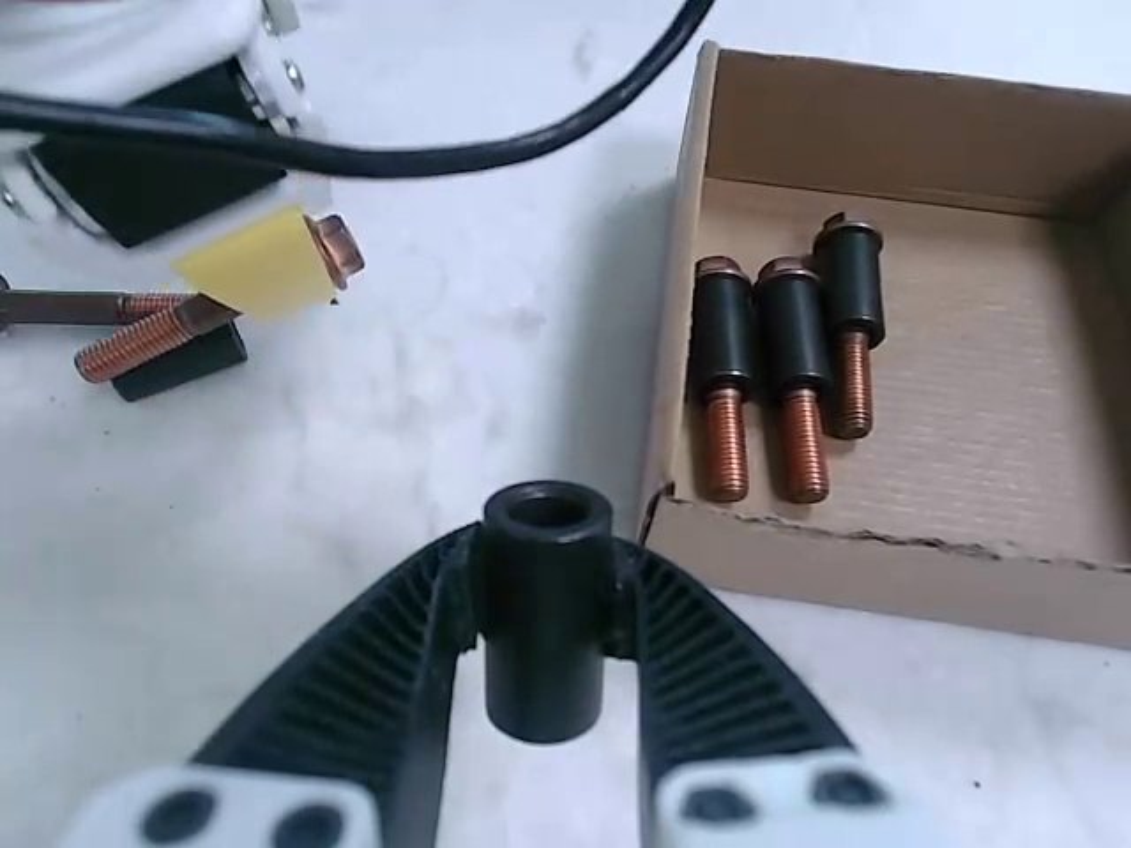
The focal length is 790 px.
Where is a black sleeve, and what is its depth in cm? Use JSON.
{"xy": [548, 599], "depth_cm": 11.7}
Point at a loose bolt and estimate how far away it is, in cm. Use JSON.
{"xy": [133, 343], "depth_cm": 20.8}
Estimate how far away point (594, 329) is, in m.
0.245
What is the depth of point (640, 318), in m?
0.247
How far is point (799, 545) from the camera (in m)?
0.170
